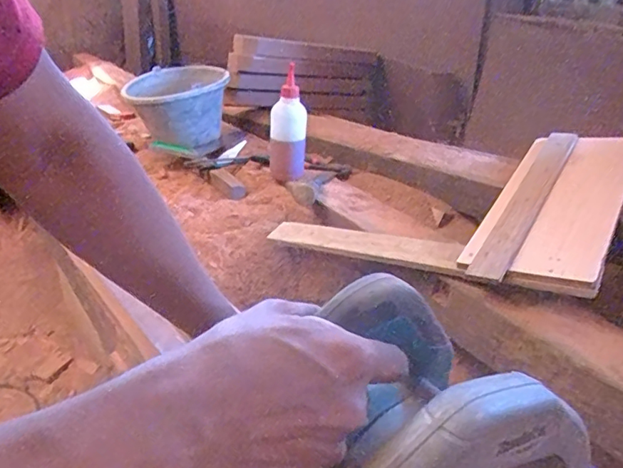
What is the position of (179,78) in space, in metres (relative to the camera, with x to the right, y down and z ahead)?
(-0.389, -0.459, 1.561)

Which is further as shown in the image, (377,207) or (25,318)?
(25,318)

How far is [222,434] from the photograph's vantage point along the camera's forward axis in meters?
0.23

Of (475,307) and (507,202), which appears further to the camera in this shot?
(507,202)

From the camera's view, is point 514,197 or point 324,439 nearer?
point 324,439

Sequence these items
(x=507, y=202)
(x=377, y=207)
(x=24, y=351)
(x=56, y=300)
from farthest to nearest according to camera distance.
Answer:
(x=56, y=300) > (x=24, y=351) > (x=377, y=207) > (x=507, y=202)

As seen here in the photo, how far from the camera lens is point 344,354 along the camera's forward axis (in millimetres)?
250

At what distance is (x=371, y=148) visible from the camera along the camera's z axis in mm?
1202

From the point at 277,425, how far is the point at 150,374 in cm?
6.0

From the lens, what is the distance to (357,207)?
3.216 ft

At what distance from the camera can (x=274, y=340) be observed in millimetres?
249

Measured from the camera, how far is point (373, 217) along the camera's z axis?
92.2 centimetres

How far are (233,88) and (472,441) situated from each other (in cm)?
156.8

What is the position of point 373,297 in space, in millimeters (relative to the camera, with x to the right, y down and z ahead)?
(34, 35, 291)

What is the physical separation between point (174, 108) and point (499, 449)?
128.3 cm

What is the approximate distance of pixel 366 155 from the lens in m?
1.21

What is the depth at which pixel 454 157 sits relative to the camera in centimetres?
104.9

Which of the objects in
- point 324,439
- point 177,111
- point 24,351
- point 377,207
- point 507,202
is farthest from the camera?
point 24,351

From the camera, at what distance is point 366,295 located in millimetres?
293

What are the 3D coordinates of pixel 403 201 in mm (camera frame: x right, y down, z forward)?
(190, -67, 1085)

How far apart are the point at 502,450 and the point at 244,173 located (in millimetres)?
988

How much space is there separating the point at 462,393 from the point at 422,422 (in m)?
0.03

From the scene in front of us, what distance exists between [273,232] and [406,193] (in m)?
0.31
